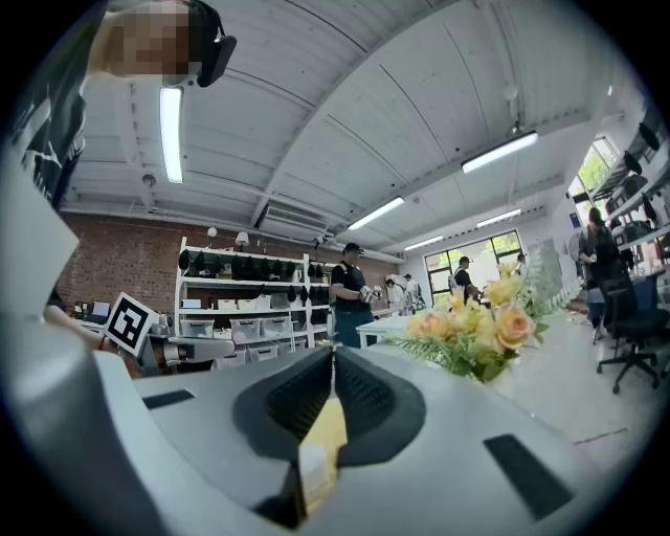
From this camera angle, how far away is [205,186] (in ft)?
6.25

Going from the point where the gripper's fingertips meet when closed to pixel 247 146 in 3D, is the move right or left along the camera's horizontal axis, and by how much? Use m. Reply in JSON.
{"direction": "left", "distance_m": 1.119}

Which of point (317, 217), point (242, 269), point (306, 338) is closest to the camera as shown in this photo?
point (242, 269)

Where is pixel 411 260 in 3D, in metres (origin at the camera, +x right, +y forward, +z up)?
(2.645, 5.346, 0.299)

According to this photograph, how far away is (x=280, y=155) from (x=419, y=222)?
11.715 feet

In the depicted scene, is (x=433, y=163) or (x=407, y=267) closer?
(x=433, y=163)

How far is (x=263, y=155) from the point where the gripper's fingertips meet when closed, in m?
2.40

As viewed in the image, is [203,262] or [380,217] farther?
[380,217]

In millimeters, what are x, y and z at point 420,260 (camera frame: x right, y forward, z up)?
(2893, 5181, 294)

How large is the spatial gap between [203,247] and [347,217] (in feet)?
9.57

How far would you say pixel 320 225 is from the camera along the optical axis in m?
3.17

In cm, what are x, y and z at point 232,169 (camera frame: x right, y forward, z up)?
(-150.4, 175.9, 141.6)

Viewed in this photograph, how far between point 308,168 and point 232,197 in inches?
56.81

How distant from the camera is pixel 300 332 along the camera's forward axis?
98.66 inches

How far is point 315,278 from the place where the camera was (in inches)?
120.63

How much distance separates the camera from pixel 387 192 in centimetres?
264.2

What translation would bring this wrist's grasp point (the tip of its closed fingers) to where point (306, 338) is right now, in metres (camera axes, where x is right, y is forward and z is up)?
(-0.561, 2.467, -1.177)

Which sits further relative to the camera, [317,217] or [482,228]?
[482,228]

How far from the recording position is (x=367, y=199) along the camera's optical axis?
2.84m

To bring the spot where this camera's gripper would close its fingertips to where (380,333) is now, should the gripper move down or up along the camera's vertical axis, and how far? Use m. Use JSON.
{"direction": "down", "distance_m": 0.522}

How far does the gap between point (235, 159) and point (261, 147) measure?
1.431 feet

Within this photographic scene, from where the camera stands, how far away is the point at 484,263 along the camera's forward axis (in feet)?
12.57

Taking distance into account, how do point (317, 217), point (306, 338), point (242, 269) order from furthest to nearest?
point (317, 217) → point (306, 338) → point (242, 269)

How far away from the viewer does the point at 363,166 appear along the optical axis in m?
2.07

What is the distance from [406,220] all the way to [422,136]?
2318mm

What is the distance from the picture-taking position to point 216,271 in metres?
1.88

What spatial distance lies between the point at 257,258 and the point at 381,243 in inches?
148.67
